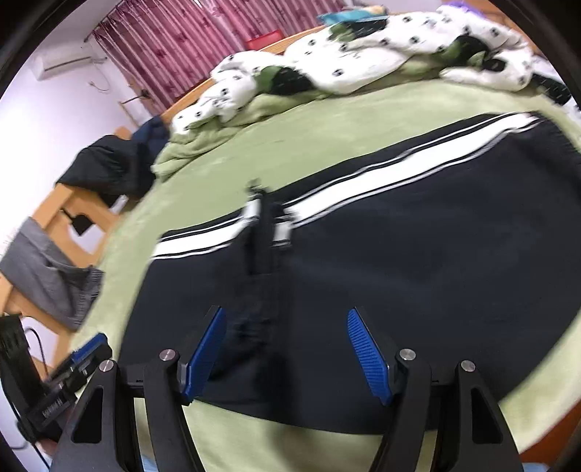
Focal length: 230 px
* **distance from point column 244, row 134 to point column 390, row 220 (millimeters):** 610
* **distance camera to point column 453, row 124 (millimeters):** 211
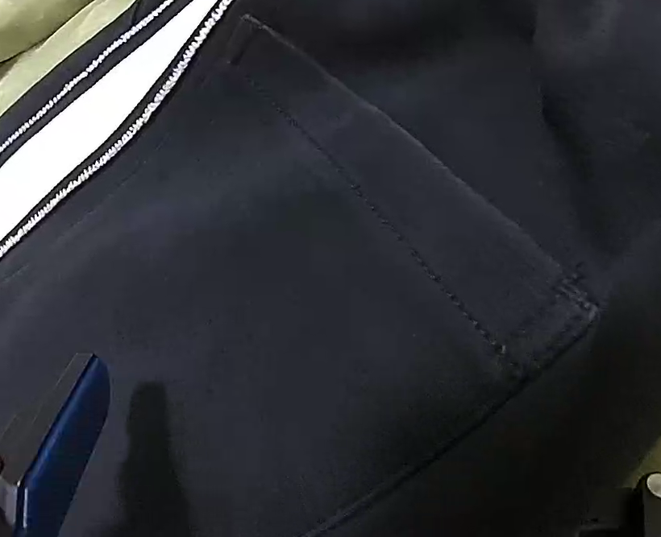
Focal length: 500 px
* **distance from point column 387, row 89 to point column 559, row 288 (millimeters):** 68
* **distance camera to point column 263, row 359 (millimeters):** 109
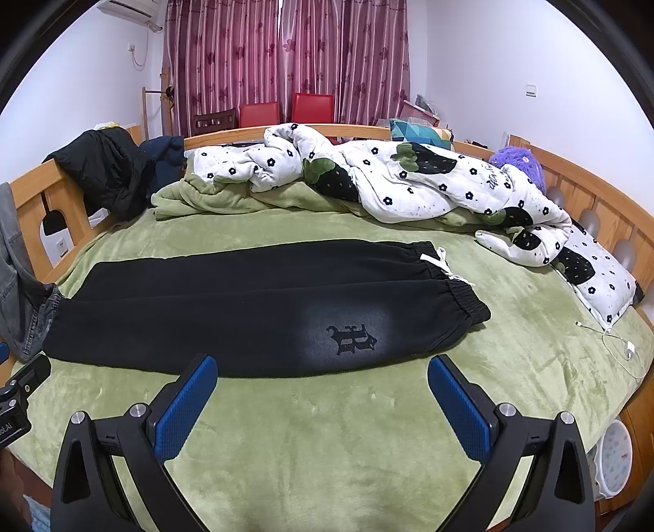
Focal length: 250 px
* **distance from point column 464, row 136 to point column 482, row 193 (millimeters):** 1320
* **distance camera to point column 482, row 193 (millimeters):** 615
